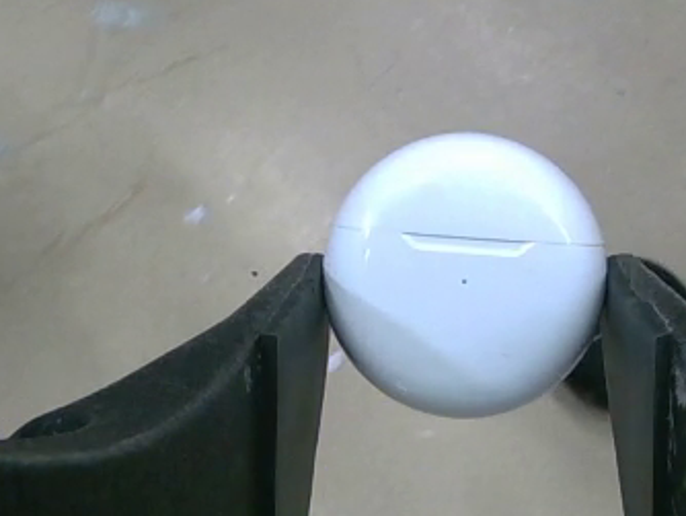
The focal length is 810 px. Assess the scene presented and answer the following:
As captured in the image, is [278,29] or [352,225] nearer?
[352,225]

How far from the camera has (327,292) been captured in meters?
0.14

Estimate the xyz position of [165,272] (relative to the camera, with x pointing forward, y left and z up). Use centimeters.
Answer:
(29.0, 5.9, -0.4)

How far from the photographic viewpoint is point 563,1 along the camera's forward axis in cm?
28.5

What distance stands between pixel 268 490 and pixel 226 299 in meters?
0.18

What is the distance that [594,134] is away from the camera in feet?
0.90

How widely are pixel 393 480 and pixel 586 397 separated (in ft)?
0.22

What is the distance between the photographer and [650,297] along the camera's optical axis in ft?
0.37

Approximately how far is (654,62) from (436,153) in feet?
0.58

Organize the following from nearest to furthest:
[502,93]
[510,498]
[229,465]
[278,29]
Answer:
1. [229,465]
2. [510,498]
3. [502,93]
4. [278,29]

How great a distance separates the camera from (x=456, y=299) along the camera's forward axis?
13.1cm

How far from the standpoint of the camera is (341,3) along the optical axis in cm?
30.1

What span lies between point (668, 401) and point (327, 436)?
0.18 metres

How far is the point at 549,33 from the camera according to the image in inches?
11.17

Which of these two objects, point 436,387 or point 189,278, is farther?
point 189,278

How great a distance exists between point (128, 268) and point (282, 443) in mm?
193

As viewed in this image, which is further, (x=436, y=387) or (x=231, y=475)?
(x=436, y=387)

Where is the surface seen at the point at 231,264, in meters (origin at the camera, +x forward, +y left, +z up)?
(0.287, 0.037, -0.002)

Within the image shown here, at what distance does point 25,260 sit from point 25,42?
0.09m

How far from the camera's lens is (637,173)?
267 mm

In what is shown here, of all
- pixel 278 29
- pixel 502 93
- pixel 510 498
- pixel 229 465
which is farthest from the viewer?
pixel 278 29

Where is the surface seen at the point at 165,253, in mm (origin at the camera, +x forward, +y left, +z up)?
(292, 60, 2)

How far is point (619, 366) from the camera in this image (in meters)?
0.13
